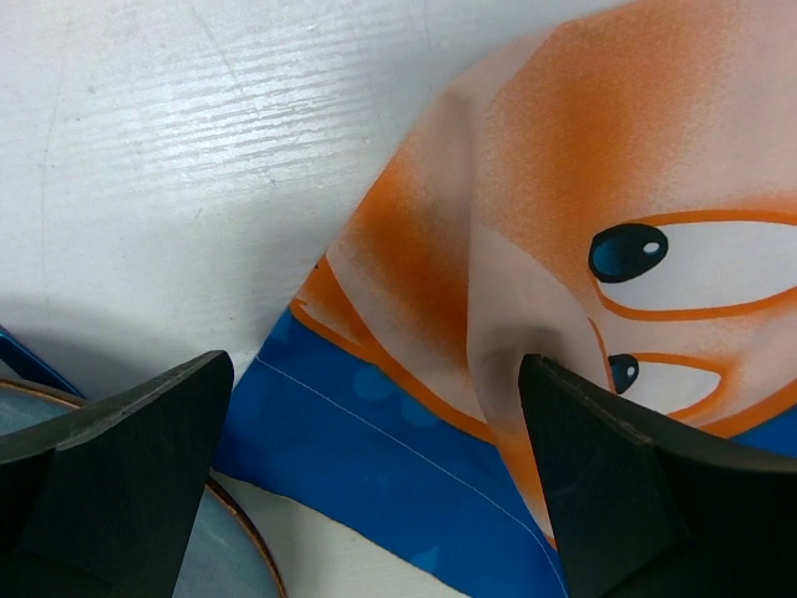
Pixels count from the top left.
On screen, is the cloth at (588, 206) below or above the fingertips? above
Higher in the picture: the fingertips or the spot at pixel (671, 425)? the fingertips
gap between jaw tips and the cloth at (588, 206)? about 8.0 centimetres
